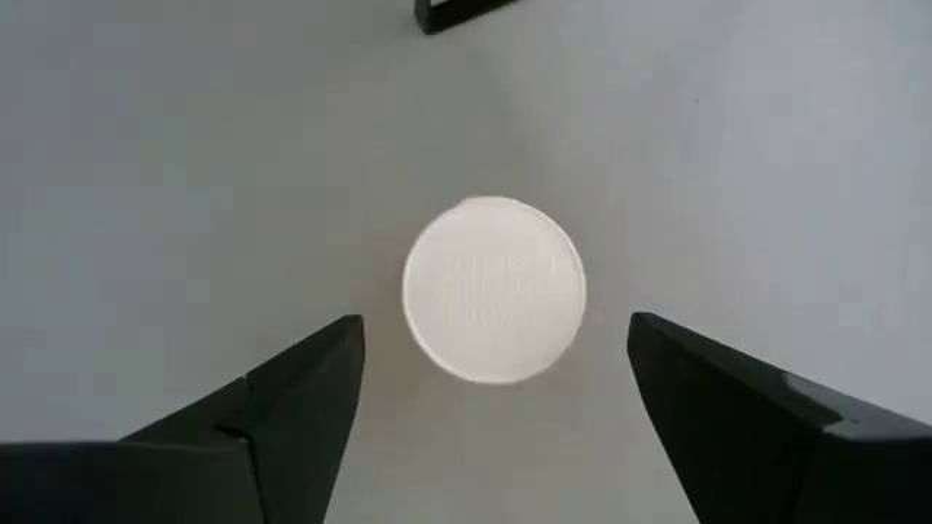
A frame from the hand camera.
offset from gripper axis to the white cap ... left 0.4 cm, then up 1.2 cm
